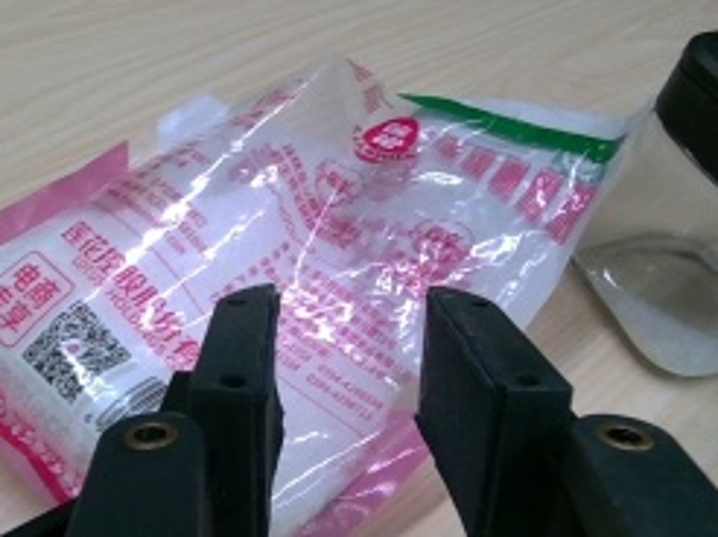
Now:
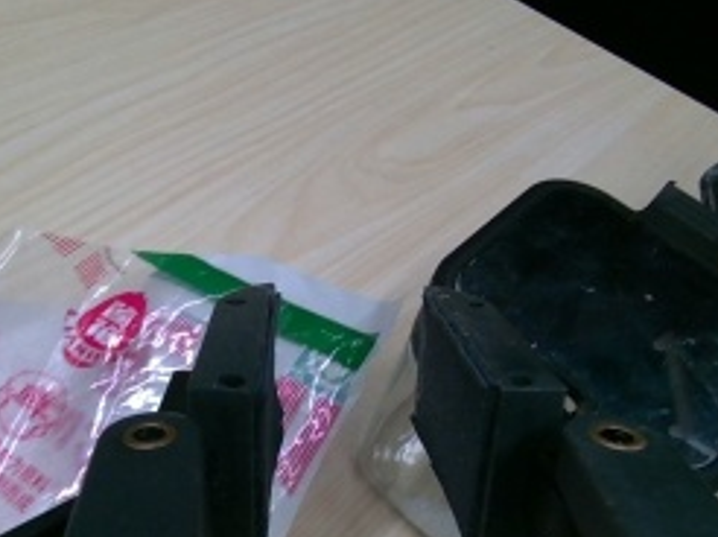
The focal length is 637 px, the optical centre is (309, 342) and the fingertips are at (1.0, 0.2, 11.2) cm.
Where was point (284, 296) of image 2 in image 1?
[531, 121]
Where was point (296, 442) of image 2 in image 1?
[558, 214]
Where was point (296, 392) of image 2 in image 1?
[554, 179]
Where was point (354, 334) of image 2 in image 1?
[599, 141]
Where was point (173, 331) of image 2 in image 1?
[443, 142]
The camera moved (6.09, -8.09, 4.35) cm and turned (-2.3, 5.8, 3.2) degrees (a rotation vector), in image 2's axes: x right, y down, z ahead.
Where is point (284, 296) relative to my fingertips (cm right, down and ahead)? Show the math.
Same point in image 1: (531, 121)
Lens distortion: small
Without the rotation = (531, 121) rotated by (2.3, -5.8, -3.2) degrees = (451, 89)
Shift in y = 89 - 296 = -207 px
Pixels from centre = 89 - 342 = -253 px
Depth = (focal length * move down - pixels from centre * move ahead) / shift = (637 * (-8.09) - (-253) * 4.35) / (-207) = (-5153.33 - (-1100.55)) / (-207) = -4052.78 / (-207) = 19.6 cm
Right of the camera = (x - centre x) * depth / focal length = (284 - 309) * 19.6 / 637 = -0.8 cm
Down from the camera = (y - centre y) * depth / focal length = (296 - 342) * 19.6 / 637 = -1.4 cm
From the fingertips = (right, down, depth) - fingertips = (-0.8, -1.4, 19.6) - (1.0, 0.2, 11.2) = (-1.8, -1.6, 8.4) cm
If I closed now, would that point be between the fingertips? no
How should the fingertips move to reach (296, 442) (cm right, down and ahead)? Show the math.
Same point in image 1: (558, 214)
Lens distortion: small
Without the rotation = (558, 214) rotated by (2.3, -5.8, -3.2) degrees = (480, 180)
Shift in y = 180 - 442 = -262 px
Pixels from centre = 180 - 342 = -162 px
Depth = (focal length * move down - pixels from centre * move ahead) / shift = (637 * (-8.09) - (-162) * 4.35) / (-262) = (-5153.33 - (-704.7)) / (-262) = -4448.63 / (-262) = 17.0 cm
Right of the camera = (x - centre x) * depth / focal length = (296 - 309) * 17.0 / 637 = -0.3 cm
Down from the camera = (y - centre y) * depth / focal length = (442 - 342) * 17.0 / 637 = 2.7 cm
From the fingertips = (right, down, depth) - fingertips = (-0.3, 2.7, 17.0) - (1.0, 0.2, 11.2) = (-1.3, 2.5, 5.8) cm
If I closed now, would that point be between the fingertips? no
